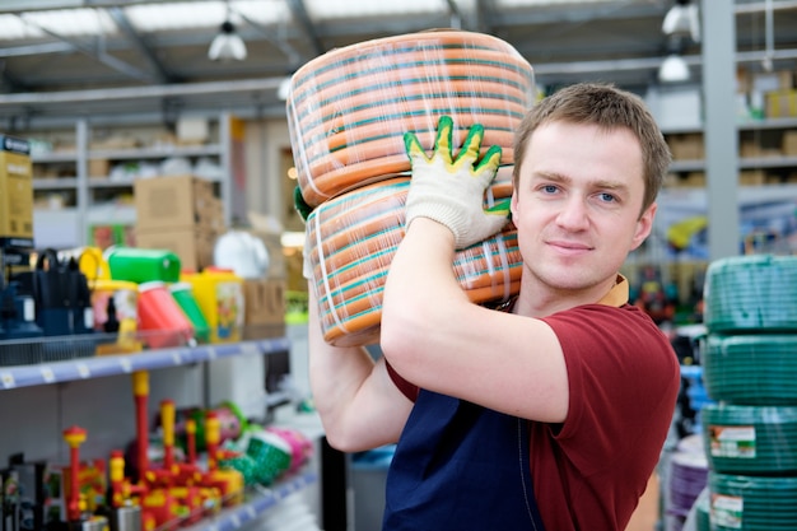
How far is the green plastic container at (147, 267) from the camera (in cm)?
385.7
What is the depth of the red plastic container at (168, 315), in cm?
358.4
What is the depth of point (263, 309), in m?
4.594
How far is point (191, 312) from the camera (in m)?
3.943
